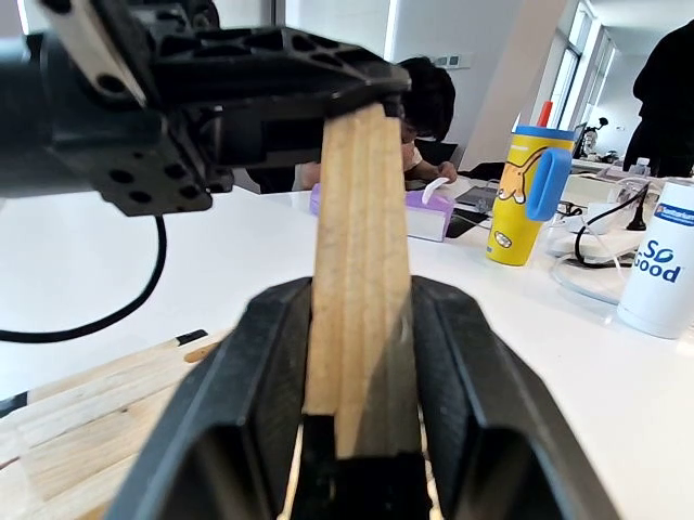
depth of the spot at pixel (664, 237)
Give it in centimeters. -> 35.1
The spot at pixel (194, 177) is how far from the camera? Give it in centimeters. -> 12.2
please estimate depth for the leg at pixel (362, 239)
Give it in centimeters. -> 10.0
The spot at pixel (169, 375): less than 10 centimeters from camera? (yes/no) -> No
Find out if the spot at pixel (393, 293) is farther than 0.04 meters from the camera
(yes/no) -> Yes
